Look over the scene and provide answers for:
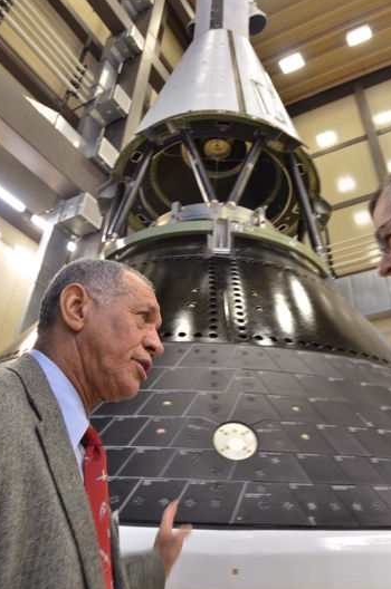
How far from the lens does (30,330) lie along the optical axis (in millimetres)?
3074

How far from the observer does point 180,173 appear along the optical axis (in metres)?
4.81

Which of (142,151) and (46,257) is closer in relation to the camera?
(142,151)

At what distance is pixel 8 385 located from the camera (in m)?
0.84

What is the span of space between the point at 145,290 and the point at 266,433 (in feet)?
2.46

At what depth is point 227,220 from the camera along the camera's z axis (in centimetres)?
290

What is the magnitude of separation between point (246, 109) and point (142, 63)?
15.2 ft

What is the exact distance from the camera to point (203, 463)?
5.08 ft

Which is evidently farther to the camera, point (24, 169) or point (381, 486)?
point (24, 169)

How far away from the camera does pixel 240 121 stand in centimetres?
360

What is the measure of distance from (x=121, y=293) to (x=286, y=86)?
11.4 meters

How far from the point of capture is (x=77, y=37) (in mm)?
7581

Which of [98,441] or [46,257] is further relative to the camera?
[46,257]

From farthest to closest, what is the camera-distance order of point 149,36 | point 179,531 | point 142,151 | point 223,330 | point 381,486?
point 149,36
point 142,151
point 223,330
point 381,486
point 179,531

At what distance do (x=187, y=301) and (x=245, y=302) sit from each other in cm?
31

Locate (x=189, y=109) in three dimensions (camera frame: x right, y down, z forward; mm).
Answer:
(-49, -1506, 3627)

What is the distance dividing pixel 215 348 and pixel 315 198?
2.44m

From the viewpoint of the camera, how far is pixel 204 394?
1.84m

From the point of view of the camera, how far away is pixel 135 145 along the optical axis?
12.3ft

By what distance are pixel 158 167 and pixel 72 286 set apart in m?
3.69

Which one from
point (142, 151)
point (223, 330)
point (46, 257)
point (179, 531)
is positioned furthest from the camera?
point (46, 257)

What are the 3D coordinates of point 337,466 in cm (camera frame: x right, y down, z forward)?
(48, 57, 157)

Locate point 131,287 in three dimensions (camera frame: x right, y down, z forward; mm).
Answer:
(-167, -22, 1206)
